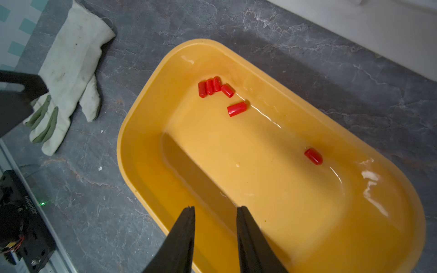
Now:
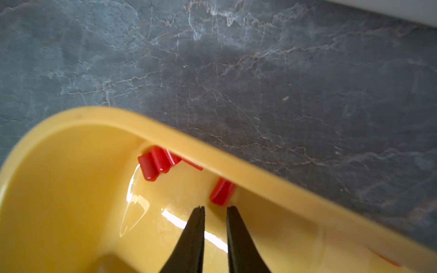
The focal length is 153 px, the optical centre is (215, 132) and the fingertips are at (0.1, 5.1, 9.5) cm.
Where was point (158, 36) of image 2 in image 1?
[225, 24]
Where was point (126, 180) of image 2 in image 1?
[189, 94]
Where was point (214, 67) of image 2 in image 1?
[250, 47]
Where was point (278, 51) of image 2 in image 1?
[286, 46]
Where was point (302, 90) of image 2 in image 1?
[294, 69]
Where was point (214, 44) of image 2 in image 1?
[253, 35]
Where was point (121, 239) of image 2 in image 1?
[176, 126]
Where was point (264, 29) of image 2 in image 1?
[282, 33]
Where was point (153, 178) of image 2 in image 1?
[203, 95]
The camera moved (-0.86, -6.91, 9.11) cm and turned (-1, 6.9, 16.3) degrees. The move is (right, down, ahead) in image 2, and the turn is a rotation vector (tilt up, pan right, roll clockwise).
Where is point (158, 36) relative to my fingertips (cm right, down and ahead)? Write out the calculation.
Same point in image 1: (225, 24)
Lens distortion: small, but non-square pixels can throw off triangulation
Depth by eye ≈ 11.5 cm
Right of the camera ≈ -4.3 cm
Down from the camera ≈ -6.7 cm
From the fingertips = (right, down, depth) - fingertips = (-4.3, -6.7, 11.5) - (0.1, 5.1, 9.5) = (-4.4, -11.8, 2.0) cm
Between the fingers? no
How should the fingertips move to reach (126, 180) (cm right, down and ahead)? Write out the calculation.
Same point in image 1: (189, 94)
Lens distortion: small, but non-square pixels can throw off triangulation
Depth by eye ≈ 11.3 cm
Right of the camera ≈ -6.5 cm
Down from the camera ≈ 3.3 cm
From the fingertips = (right, down, depth) - fingertips = (-6.5, 3.3, 11.3) - (0.1, 5.1, 9.5) = (-6.6, -1.8, 1.8) cm
Between the fingers? no
